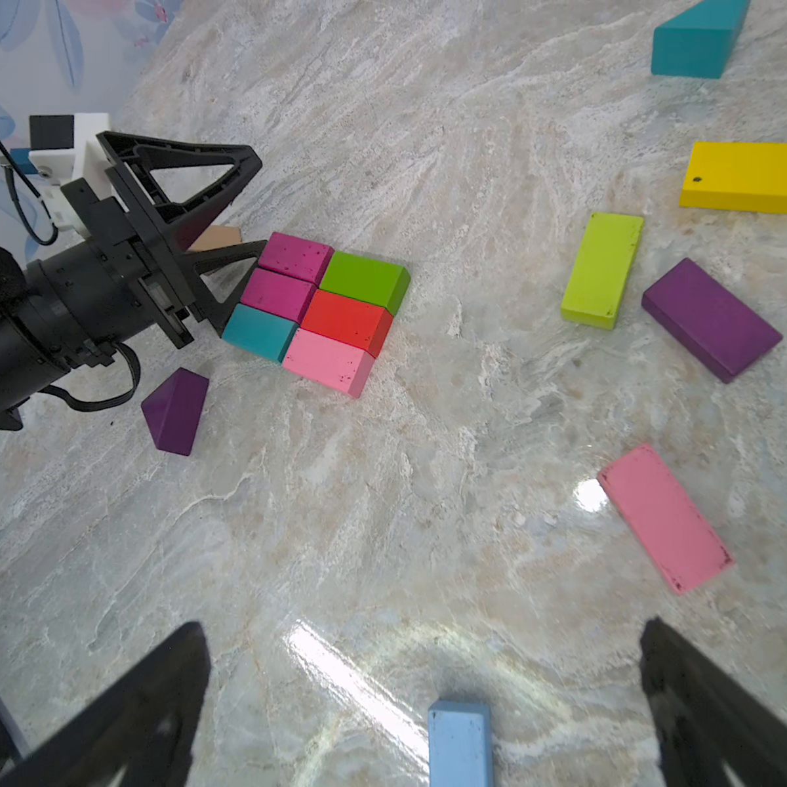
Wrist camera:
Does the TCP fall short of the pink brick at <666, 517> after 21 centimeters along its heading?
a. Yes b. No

b.

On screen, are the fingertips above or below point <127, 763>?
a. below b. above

b.

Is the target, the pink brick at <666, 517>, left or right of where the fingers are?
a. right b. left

a.

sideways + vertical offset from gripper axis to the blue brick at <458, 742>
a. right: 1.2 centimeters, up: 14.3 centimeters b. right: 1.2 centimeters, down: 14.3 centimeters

b.

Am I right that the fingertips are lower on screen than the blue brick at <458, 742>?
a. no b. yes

a.

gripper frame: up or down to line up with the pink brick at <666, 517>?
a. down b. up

a.

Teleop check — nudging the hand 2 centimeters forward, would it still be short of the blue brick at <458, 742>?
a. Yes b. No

a.

